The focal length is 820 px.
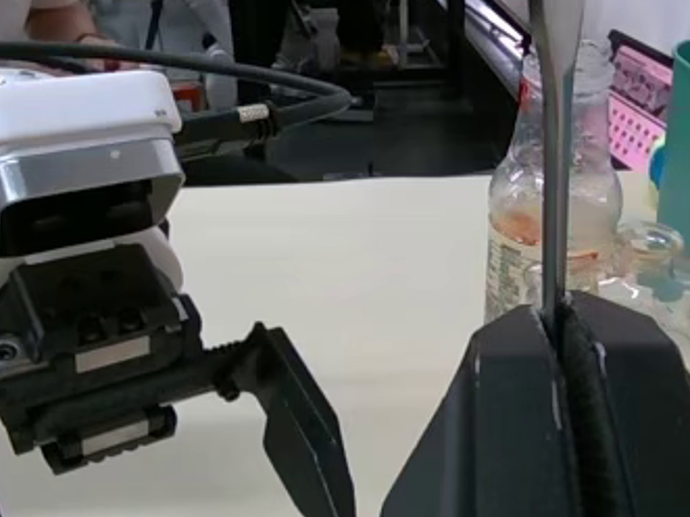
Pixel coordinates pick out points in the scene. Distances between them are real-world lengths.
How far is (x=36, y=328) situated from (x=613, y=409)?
7.39 inches

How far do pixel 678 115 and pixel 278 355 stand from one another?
1.189 feet

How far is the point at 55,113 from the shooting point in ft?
0.66

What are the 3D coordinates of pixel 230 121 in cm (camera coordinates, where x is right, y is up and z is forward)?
(-3.4, 4.2, 26.2)

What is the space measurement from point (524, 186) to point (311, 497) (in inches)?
7.75

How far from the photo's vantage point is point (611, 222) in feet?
1.24

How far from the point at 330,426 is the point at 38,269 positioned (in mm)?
88

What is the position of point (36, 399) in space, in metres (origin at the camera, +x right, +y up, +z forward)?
(-0.081, -0.037, 0.232)

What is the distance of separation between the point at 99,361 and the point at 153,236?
0.04 m

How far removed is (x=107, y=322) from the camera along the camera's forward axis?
0.23 m

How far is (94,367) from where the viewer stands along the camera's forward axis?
235 mm

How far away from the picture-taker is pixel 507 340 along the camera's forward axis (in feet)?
0.25

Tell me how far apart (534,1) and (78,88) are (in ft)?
0.49

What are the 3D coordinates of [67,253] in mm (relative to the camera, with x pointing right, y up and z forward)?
(-72, 1, 230)

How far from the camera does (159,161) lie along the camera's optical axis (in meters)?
0.20

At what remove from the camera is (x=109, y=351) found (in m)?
0.23

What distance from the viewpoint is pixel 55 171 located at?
0.636 ft

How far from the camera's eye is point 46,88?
0.666 feet
